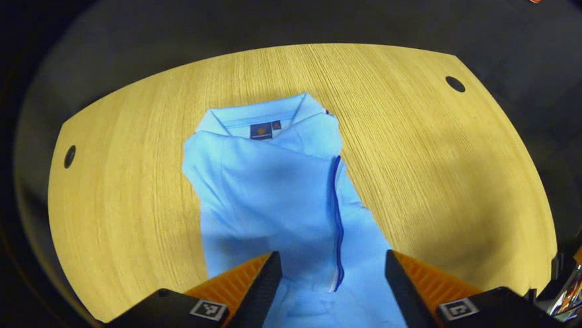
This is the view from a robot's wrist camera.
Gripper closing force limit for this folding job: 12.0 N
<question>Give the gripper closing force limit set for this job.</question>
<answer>12.0 N</answer>
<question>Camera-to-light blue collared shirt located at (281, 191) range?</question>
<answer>approx. 22.2 centimeters</answer>
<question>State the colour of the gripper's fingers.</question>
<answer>Orange and black</answer>
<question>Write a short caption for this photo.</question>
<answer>A gripper reaches toward a partly folded light blue collared shirt on a wooden table.</answer>
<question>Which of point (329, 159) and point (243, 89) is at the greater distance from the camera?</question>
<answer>point (243, 89)</answer>
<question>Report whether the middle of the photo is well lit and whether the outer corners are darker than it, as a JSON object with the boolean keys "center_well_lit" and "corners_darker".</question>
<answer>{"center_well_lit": true, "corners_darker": true}</answer>
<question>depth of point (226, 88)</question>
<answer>approx. 31.6 centimeters</answer>
